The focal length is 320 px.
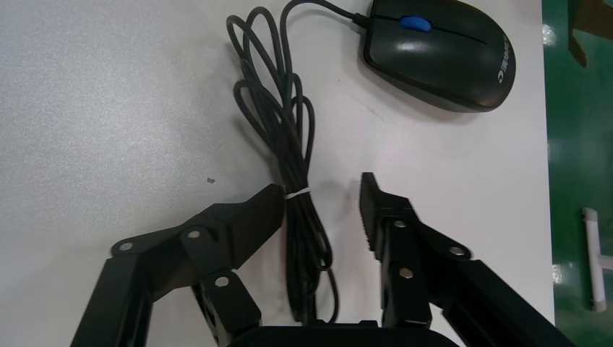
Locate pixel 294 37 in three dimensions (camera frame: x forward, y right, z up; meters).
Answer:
(0.186, -0.008, 0.083)

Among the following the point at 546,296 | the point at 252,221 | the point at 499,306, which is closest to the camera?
the point at 499,306

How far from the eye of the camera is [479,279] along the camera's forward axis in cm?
9.2

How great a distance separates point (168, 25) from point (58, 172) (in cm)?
9.1

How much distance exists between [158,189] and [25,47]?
0.289 feet

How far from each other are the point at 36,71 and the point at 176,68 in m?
0.06

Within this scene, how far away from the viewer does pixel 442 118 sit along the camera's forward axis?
219 mm

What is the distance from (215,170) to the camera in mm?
170

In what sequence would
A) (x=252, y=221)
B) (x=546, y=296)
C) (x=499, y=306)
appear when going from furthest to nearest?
(x=546, y=296) → (x=252, y=221) → (x=499, y=306)

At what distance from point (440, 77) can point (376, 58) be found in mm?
43

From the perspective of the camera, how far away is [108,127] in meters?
0.15

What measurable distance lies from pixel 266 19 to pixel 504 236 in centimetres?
22.2

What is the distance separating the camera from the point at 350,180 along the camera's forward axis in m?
0.20

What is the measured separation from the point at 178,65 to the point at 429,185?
0.562 feet

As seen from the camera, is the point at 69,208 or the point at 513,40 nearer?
the point at 69,208

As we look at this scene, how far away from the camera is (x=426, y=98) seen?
209 mm

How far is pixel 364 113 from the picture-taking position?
20.0cm

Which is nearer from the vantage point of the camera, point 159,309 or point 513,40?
point 159,309

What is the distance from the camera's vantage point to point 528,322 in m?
0.08

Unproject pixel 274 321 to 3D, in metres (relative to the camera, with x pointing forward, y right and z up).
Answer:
(0.177, -0.019, -0.081)

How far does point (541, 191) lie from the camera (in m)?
0.25

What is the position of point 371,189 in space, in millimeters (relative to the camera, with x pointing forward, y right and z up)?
(151, 30, -6)

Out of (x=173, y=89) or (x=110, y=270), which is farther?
(x=173, y=89)
